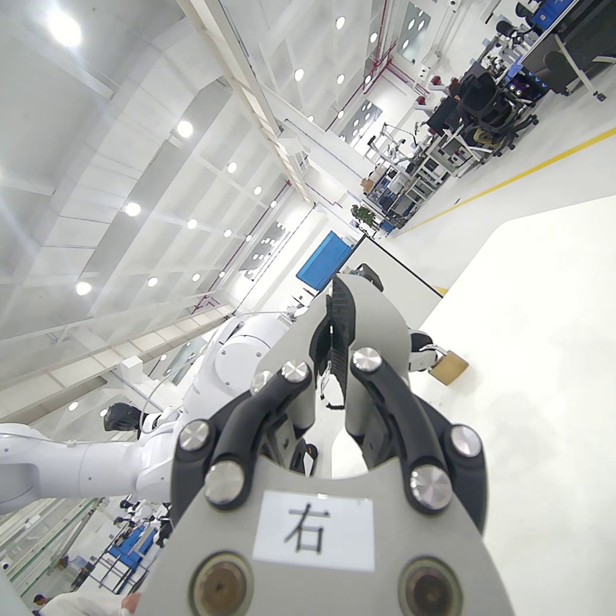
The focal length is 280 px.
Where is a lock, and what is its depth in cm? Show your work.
Pixel: (450, 367)
Edges: (432, 375), (449, 350)
Span in pixels = √((449 − 432)² + (375 − 350)²) = 30 px
Real span ≈ 4.1 cm
Depth = focal length × real span ÷ span in pixels = 280 × 4.1 ÷ 30 = 38.3 cm
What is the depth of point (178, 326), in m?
6.382
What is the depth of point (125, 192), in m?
3.800
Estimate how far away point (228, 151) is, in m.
5.061
